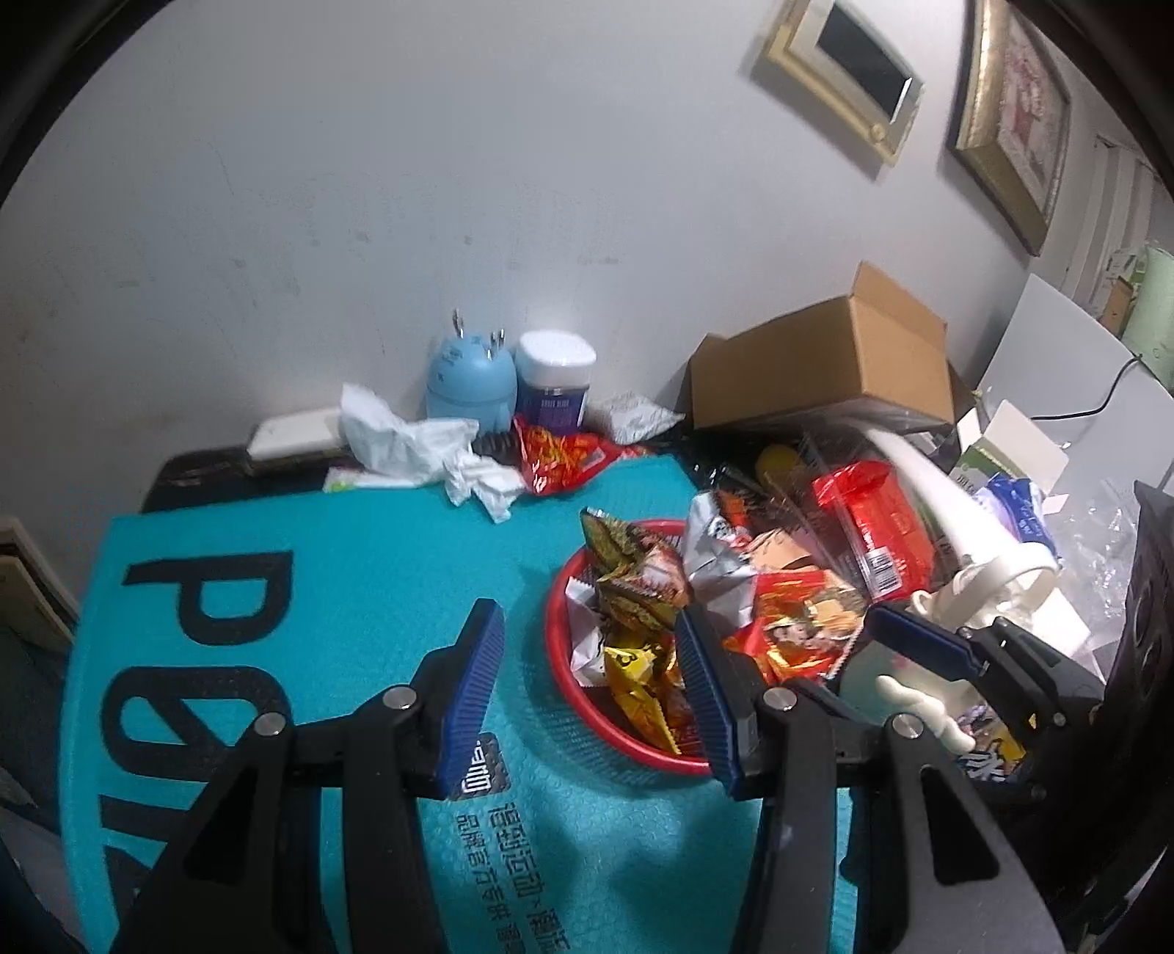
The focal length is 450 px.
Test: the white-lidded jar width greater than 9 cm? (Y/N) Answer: N
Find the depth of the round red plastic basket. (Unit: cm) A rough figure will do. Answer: approximately 20 cm
